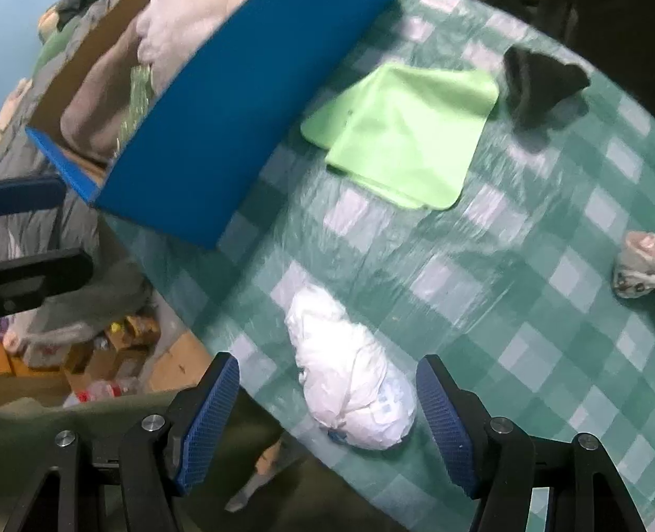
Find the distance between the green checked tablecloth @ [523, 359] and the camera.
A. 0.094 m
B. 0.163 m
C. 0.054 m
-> B
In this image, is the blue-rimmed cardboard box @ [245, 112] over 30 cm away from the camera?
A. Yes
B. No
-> B
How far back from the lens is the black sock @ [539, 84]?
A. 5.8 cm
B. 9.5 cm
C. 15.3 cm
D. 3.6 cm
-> C
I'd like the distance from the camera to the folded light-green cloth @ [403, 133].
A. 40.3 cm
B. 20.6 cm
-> B
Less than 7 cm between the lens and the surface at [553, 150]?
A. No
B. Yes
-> A
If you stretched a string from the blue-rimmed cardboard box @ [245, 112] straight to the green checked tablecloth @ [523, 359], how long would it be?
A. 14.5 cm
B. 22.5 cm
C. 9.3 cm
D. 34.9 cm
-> B
